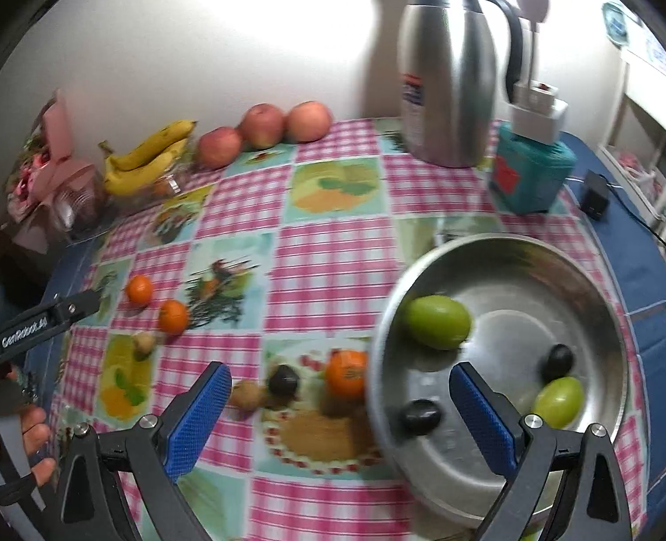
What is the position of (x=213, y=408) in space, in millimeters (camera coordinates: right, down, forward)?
(-46, 52, 86)

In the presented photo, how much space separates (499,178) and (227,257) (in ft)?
1.078

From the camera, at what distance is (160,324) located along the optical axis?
229mm

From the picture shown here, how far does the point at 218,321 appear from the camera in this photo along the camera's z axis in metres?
0.247

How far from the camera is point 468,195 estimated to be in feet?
0.920

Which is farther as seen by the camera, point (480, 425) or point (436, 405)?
point (436, 405)

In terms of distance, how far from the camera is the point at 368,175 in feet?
1.059

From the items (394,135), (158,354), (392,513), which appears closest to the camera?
(392,513)

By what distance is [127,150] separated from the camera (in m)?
0.431

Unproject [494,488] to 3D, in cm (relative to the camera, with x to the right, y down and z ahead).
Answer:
(11.8, 15.6, 12.0)

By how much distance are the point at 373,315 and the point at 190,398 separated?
0.554 ft

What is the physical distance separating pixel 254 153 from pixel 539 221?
436 mm

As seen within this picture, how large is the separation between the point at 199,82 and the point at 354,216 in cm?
38.9

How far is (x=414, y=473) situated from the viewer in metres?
0.127

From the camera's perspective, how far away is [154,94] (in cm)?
35.0

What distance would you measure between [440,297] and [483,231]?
0.392 ft

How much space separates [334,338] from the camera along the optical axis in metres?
0.218

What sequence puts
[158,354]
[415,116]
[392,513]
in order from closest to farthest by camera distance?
[392,513]
[158,354]
[415,116]

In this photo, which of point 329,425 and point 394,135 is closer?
point 329,425

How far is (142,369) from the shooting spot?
230 mm

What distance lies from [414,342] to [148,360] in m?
0.274

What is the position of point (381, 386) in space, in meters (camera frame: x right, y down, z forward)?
(0.031, 0.075, 0.162)
